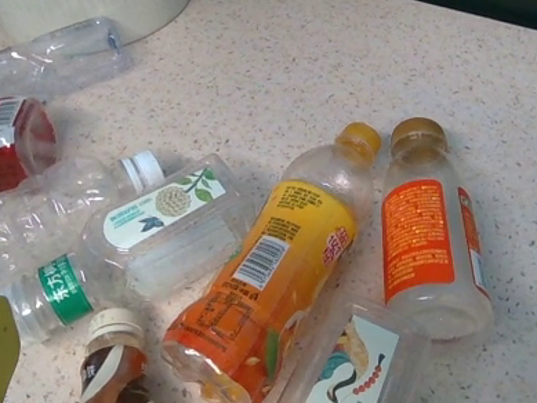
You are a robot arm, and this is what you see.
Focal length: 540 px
Which way would a fan aimed from the orange-labelled bottle at x=431, y=233 at the yellow-labelled orange bottle at x=272, y=289 push the air, right or left as seen by the camera?
(a) left (b) right
(a)
Of the two ends of the x-interval covering the yellow-labelled orange bottle at x=272, y=289 and the orange-labelled bottle at x=431, y=233, which, right or left, is set by the yellow-labelled orange bottle at x=272, y=289?
(a) left (b) right
(a)
